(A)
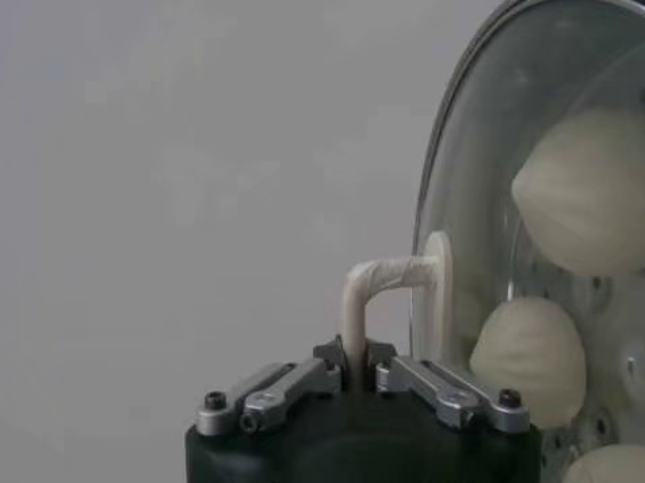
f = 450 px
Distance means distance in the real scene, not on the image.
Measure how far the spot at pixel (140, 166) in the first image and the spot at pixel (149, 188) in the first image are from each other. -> 3.0 cm
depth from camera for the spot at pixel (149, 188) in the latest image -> 52.7 cm
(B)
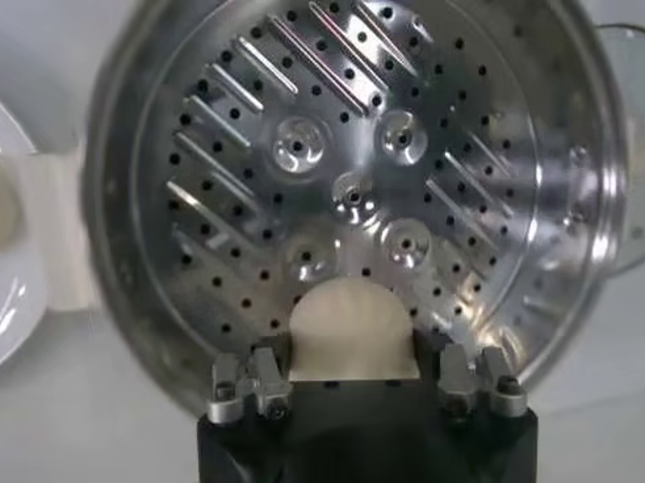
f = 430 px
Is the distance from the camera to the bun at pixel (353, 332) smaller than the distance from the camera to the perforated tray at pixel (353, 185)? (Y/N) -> Y
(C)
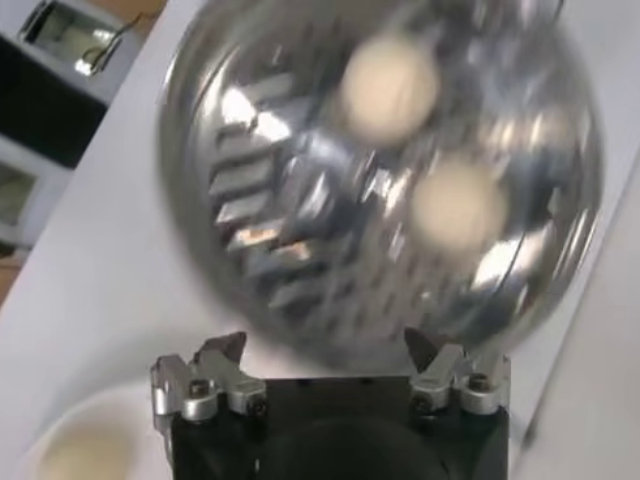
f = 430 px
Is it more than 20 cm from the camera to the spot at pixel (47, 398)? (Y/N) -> Y
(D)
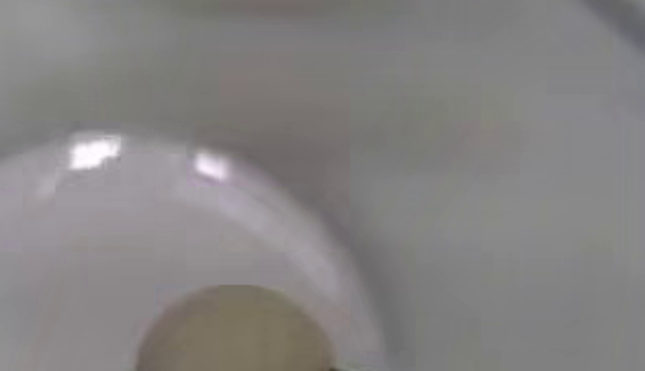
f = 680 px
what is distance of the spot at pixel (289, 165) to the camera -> 42.3 cm
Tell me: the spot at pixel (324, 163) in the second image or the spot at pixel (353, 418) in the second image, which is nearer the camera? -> The spot at pixel (353, 418) in the second image
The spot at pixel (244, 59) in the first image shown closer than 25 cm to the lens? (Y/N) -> N
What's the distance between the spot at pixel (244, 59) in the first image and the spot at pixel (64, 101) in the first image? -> 22.2 cm
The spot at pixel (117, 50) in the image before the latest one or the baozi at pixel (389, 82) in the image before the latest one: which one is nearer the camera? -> The baozi at pixel (389, 82) in the image before the latest one
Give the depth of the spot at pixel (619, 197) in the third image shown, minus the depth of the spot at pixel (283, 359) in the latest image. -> 31.7 cm
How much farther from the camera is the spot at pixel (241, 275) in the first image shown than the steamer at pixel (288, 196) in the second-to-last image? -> 18.2 cm
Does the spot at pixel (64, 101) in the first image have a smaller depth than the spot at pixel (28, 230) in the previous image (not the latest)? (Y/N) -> Y
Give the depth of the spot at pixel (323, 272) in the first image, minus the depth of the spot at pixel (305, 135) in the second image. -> 24.2 cm
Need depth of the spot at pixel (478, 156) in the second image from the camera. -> 30.6 cm
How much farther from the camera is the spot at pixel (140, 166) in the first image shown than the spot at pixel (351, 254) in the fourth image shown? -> 11.0 cm
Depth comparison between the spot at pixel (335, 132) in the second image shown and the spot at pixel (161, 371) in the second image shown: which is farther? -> The spot at pixel (335, 132) in the second image shown
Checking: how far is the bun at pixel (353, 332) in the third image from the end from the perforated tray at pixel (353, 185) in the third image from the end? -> 11.2 cm
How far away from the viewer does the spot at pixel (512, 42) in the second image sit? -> 28.7 cm
